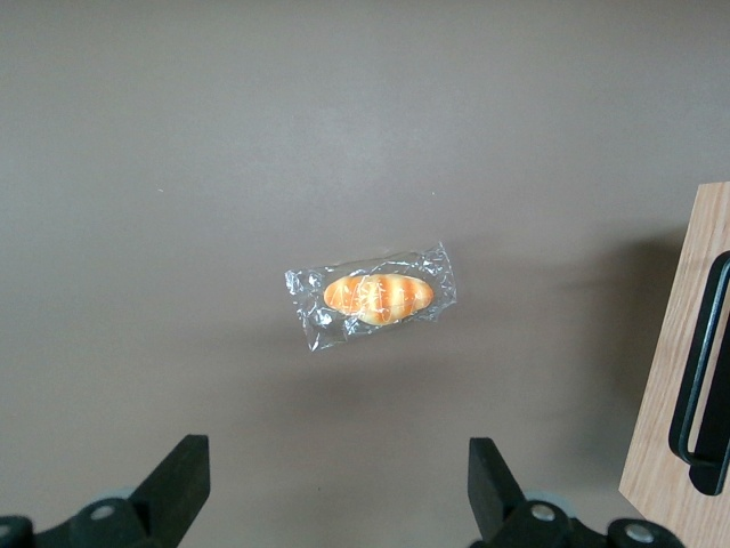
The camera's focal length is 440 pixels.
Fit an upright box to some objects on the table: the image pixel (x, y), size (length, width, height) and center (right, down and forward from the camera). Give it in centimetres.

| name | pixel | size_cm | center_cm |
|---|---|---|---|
| plastic wrapped bread | [338, 304] | [19.8, 9.8, 2.9] | [1.2, 2.6, 53.7] |

